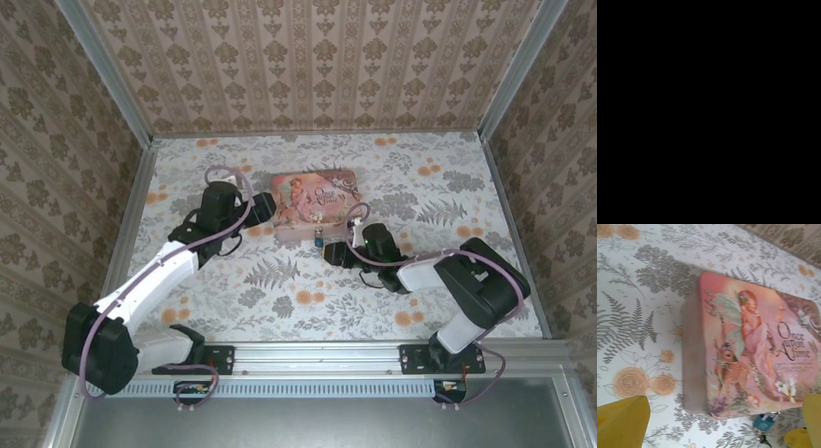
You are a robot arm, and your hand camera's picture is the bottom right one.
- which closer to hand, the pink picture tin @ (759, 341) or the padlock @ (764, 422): pink picture tin
